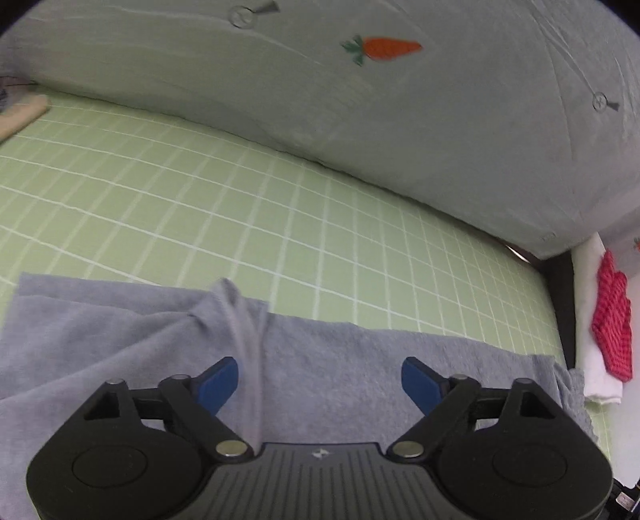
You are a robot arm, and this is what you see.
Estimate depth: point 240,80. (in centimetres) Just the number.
27
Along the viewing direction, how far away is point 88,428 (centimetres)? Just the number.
5
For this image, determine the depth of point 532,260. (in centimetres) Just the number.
53
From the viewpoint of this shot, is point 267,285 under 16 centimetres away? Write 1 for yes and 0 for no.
0
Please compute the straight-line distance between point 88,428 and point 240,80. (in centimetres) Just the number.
35
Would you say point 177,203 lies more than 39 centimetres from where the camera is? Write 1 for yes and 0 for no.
0
